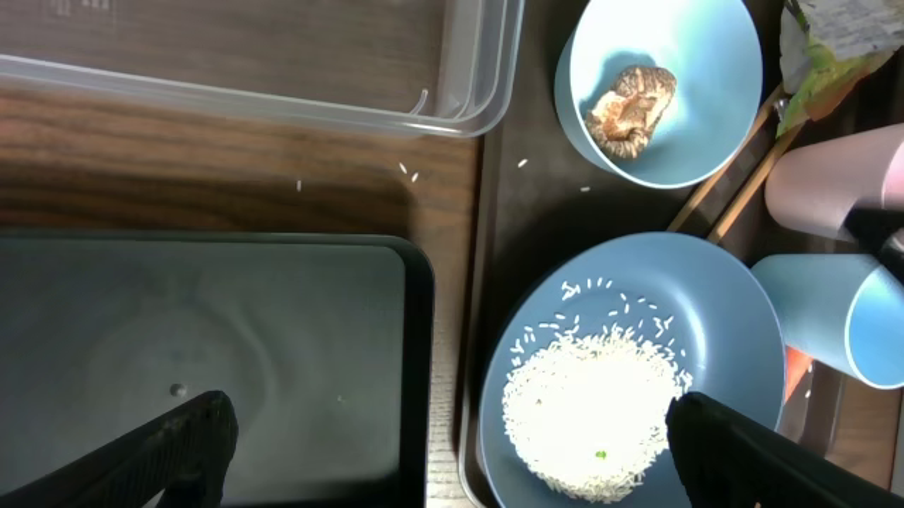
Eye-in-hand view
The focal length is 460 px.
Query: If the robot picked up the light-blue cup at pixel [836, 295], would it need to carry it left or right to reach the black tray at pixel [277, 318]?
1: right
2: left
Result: 2
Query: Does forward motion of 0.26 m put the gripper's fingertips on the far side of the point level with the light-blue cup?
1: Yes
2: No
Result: 1
